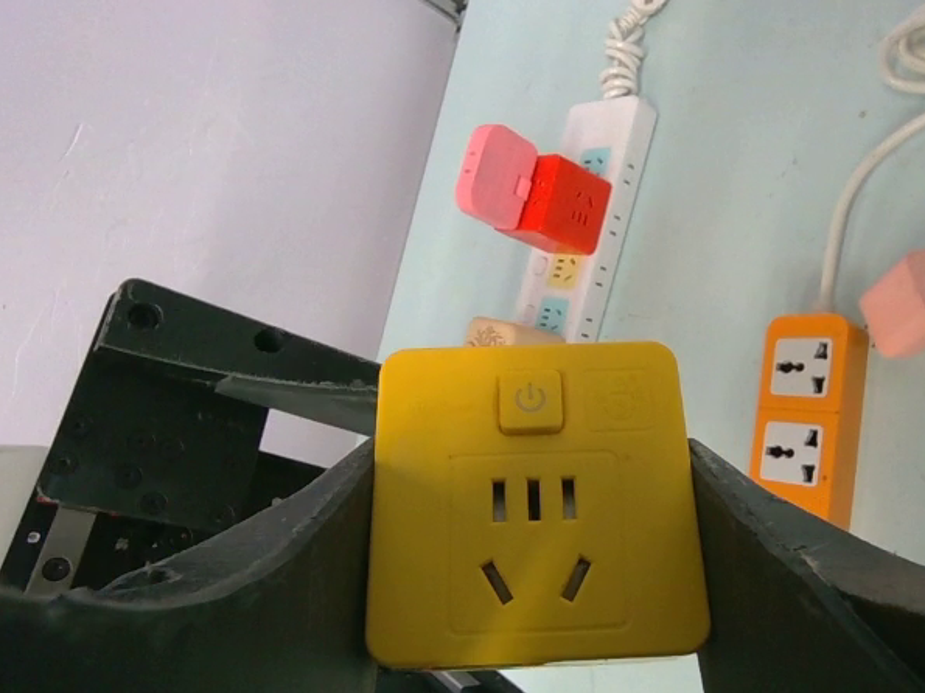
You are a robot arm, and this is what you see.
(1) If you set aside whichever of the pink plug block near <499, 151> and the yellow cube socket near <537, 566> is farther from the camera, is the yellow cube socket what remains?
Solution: Yes
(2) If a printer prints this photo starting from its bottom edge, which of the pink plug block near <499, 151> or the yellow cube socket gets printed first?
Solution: The yellow cube socket
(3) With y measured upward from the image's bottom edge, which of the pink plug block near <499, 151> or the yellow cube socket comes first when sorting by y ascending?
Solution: The yellow cube socket
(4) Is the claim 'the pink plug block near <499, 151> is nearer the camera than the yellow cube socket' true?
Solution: No
